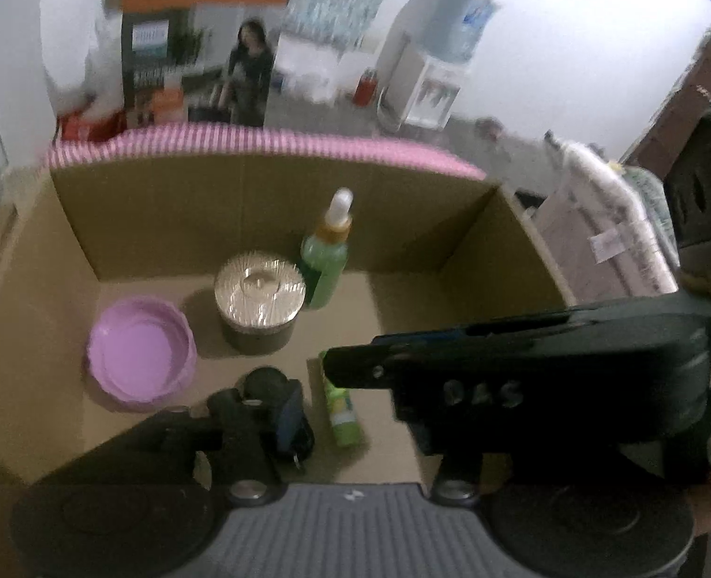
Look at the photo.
<question>How do the green tube at (343, 415) and pixel (358, 118) compare, which is closer to the camera?</question>
<answer>The green tube at (343, 415).</answer>
<question>How do the black cylinder at (267, 385) and pixel (489, 131) compare, which is closer to the camera?</question>
<answer>The black cylinder at (267, 385).</answer>
<question>How do pixel (597, 220) and the purple lid at (139, 357) compare, which is closer to the camera?</question>
<answer>The purple lid at (139, 357).</answer>
<question>How do pixel (458, 501) and the open cardboard box at (264, 220) compare, which is closer to the camera?</question>
<answer>Pixel (458, 501).</answer>
